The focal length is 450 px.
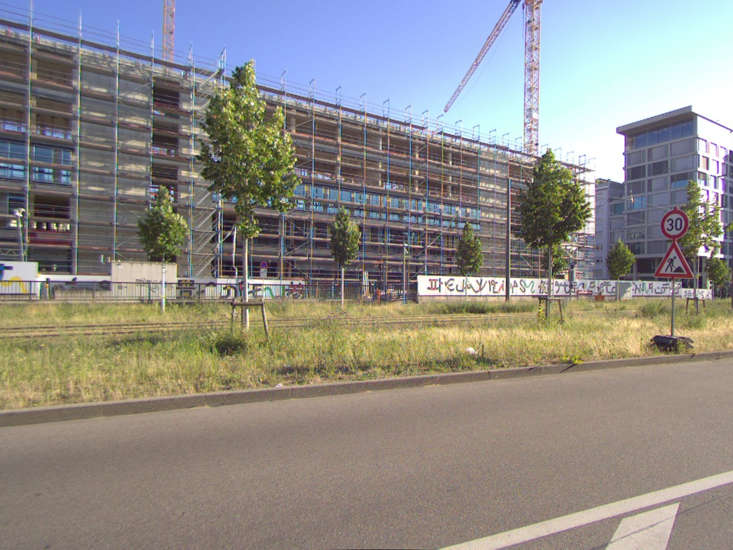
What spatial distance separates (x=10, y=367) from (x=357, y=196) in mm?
44976

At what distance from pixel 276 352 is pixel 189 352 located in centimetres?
158

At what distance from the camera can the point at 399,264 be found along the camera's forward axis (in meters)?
54.5

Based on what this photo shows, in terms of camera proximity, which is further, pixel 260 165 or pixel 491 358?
pixel 260 165

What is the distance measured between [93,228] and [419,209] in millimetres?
33709

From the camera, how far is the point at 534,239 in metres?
14.7

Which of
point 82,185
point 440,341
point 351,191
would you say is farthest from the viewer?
point 351,191

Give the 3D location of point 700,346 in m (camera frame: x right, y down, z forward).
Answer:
(7.04, 1.44, 9.20)

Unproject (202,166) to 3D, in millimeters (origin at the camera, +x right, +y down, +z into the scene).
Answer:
(-3390, -2175, 9537)

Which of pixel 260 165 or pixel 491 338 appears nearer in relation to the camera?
pixel 260 165

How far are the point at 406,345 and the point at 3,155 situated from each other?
39.8 meters

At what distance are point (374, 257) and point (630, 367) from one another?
1717 inches

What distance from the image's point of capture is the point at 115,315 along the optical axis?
1819cm

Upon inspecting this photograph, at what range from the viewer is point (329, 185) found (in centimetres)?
5087

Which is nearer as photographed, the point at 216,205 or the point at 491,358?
the point at 491,358

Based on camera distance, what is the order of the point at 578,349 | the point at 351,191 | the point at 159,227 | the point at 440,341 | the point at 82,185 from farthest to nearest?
the point at 351,191
the point at 82,185
the point at 159,227
the point at 440,341
the point at 578,349

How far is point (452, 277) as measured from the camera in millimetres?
49843

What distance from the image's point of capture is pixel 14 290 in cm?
3059

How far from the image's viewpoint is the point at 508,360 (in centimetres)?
760

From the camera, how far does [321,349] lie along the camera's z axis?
8.32 meters

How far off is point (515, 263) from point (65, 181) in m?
53.9

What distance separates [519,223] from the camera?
14058 mm

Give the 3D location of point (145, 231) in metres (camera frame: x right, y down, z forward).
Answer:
(-10.62, -2.04, 22.25)
